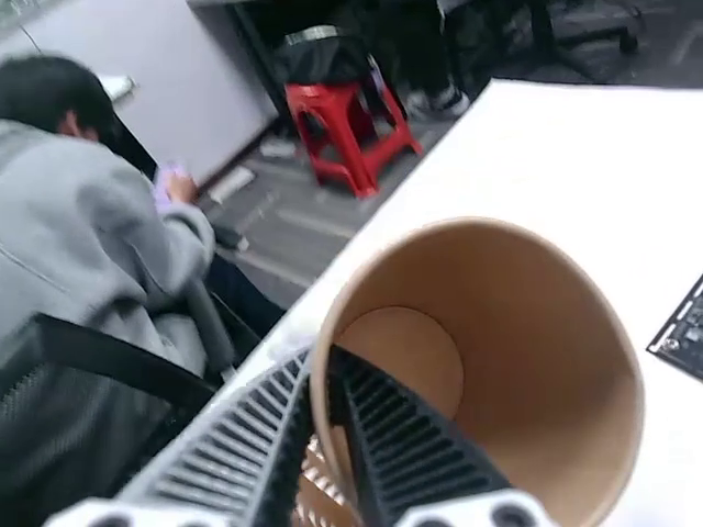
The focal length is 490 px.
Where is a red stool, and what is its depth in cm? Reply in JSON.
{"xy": [335, 107], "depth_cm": 169.6}
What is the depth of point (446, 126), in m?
1.944
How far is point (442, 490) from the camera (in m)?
0.084
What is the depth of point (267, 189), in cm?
214.0
